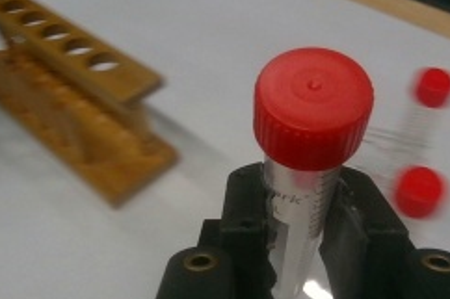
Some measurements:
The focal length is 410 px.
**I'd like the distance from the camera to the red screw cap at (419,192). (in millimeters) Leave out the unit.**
158

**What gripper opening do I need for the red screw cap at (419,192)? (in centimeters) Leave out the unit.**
1.8

